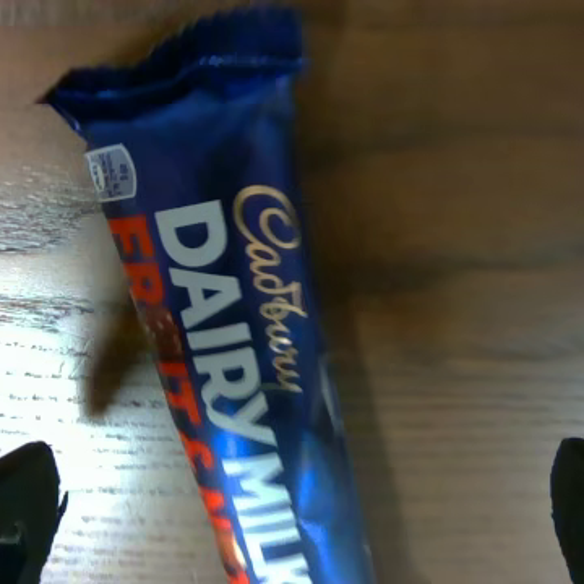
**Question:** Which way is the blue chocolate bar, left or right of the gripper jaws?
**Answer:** left

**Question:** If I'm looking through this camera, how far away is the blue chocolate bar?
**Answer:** about 73mm

